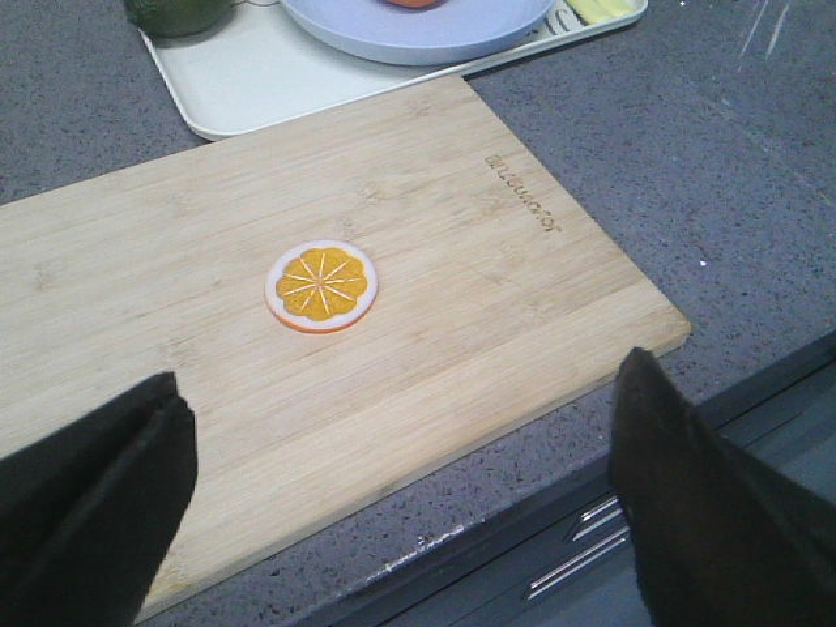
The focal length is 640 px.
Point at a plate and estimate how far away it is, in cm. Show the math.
Location: (453, 32)
Endpoints: (308, 32), (528, 32)
Size in the image = 528 - 308 = 220 px
True size ≈ 15.9 cm
Distance from the camera = focal length × true size / size in the image = 640 × 15.9 / 220 = 46.3 cm
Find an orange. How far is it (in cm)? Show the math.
Location: (320, 286)
Endpoints: (265, 286), (376, 286)
Size in the image = 376 - 265 = 111 px
True size ≈ 5.7 cm
Distance from the camera = focal length × true size / size in the image = 640 × 5.7 / 111 = 32.9 cm
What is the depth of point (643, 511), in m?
0.096
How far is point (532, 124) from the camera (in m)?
0.430
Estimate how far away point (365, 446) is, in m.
0.283
